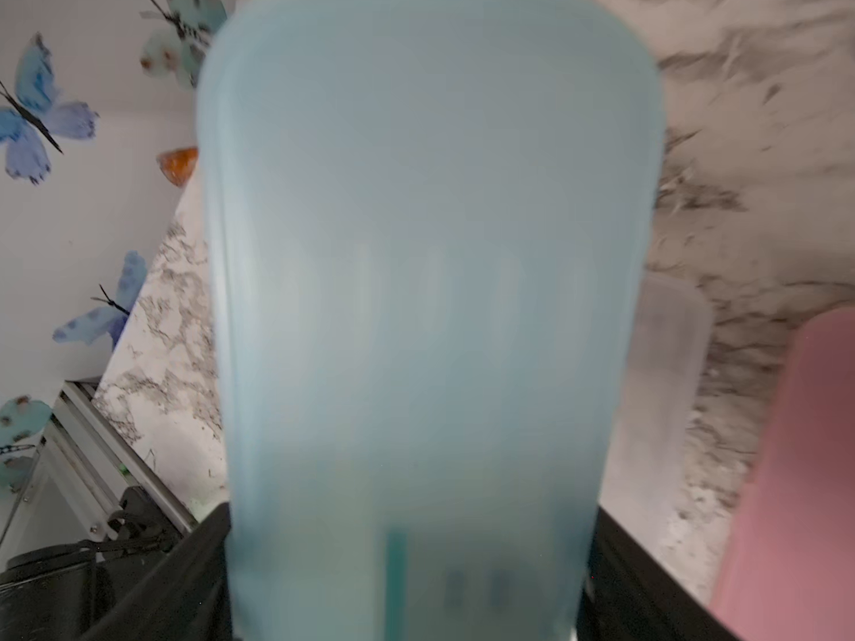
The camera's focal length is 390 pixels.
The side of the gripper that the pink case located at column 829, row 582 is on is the right.
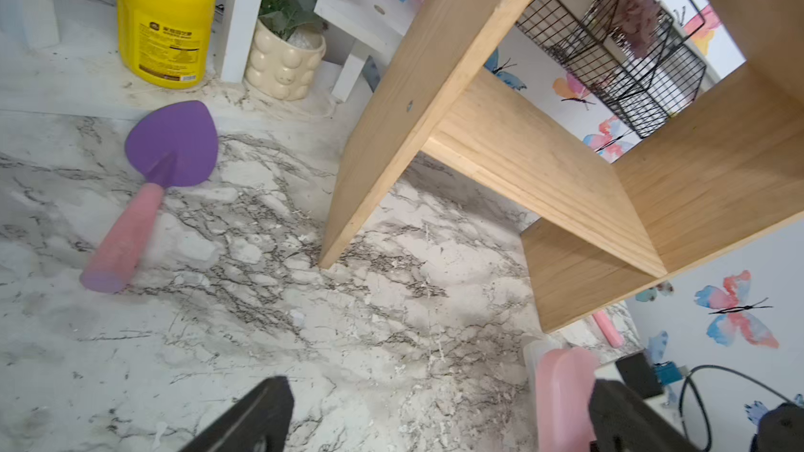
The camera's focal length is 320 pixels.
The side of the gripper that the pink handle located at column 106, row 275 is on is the left.
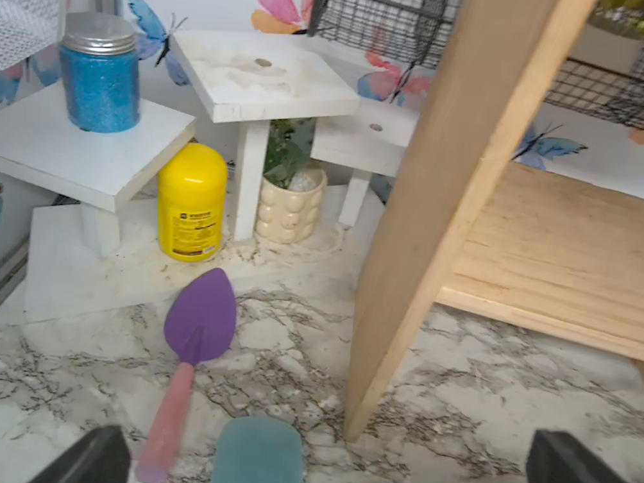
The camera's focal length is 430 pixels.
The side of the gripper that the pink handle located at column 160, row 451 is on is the left.
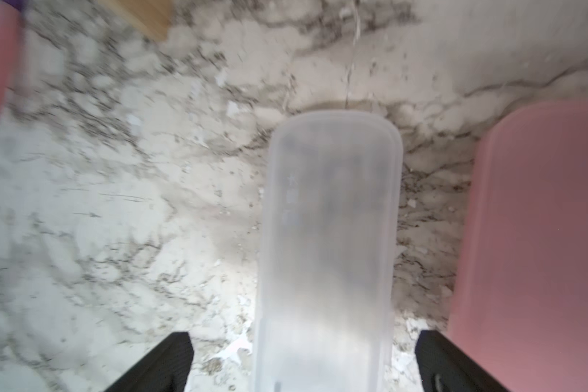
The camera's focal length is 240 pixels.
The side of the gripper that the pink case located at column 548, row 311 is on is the right.
